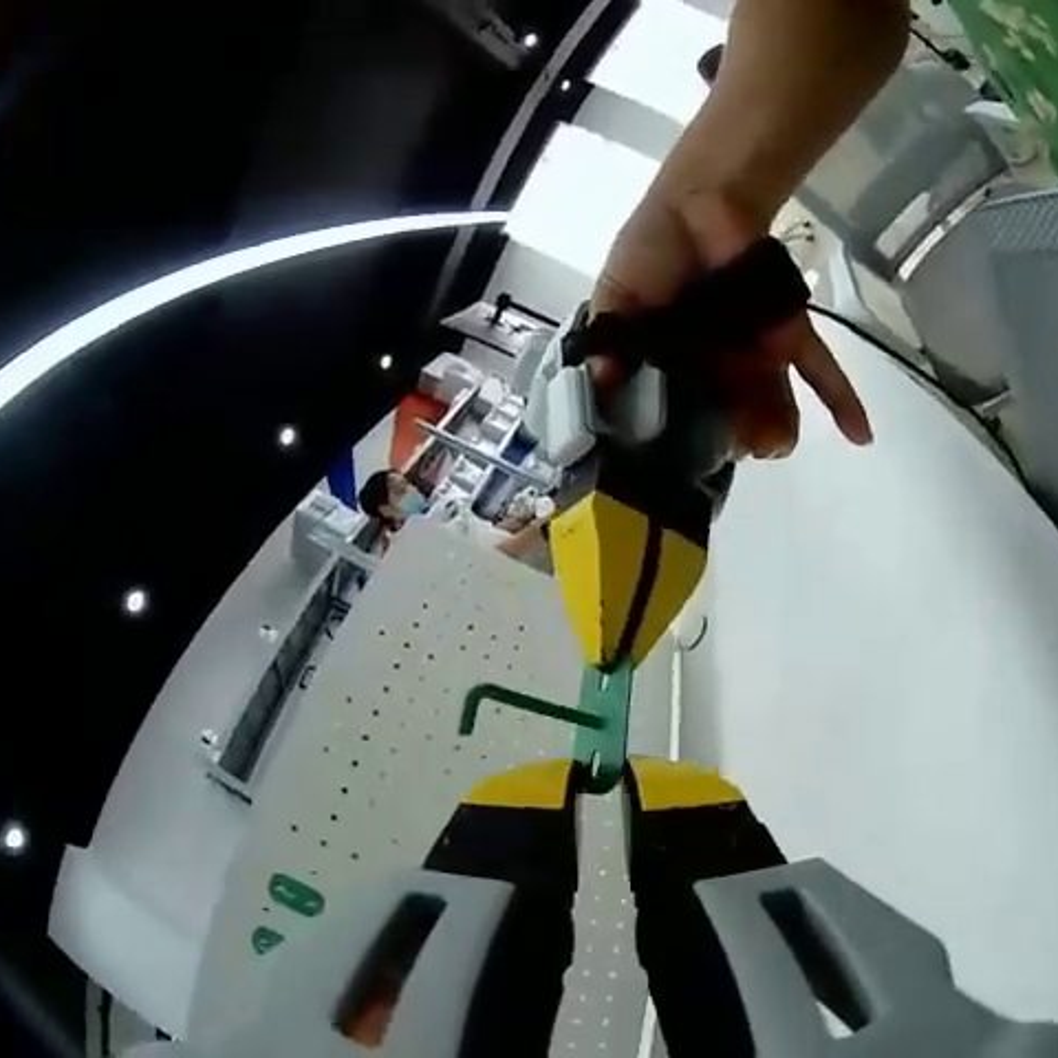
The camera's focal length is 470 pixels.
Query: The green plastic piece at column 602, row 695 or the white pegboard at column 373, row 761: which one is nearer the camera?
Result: green plastic piece
